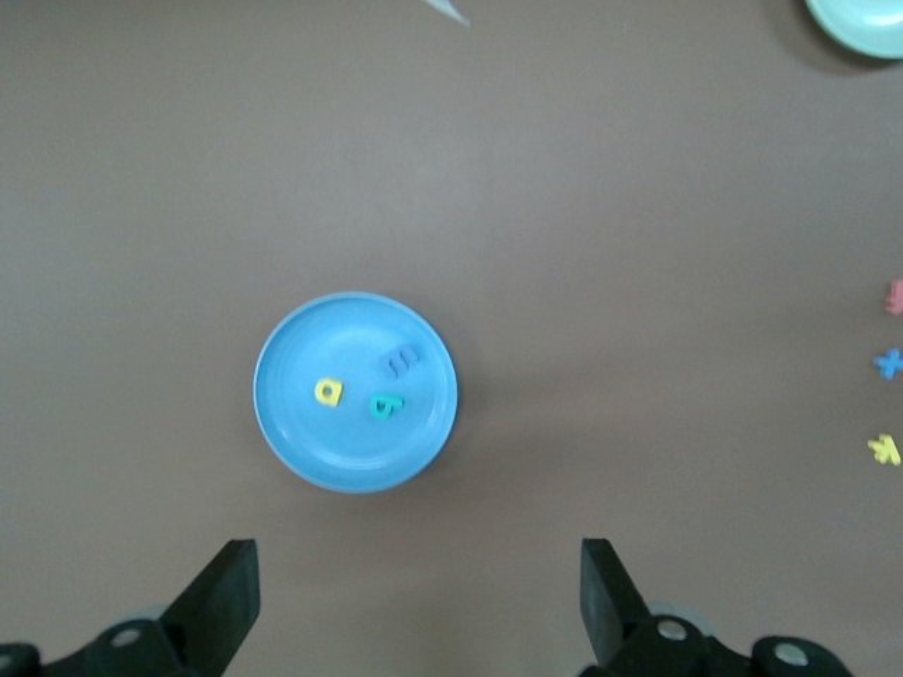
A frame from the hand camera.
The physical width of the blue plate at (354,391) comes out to 197 millimeters.
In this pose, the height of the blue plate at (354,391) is 20 millimeters.
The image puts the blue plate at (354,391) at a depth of 553 millimeters.
